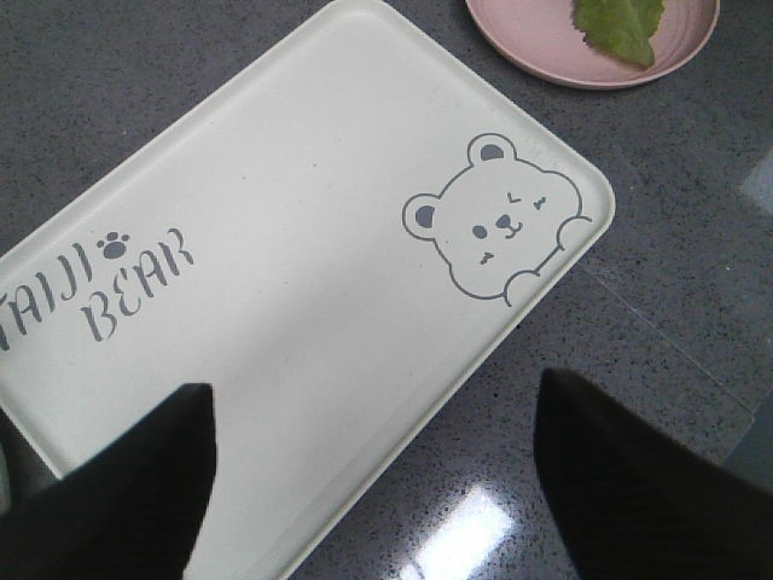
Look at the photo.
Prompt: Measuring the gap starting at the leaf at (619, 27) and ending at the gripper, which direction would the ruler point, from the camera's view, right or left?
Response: left

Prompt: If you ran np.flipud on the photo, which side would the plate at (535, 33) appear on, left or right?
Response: right

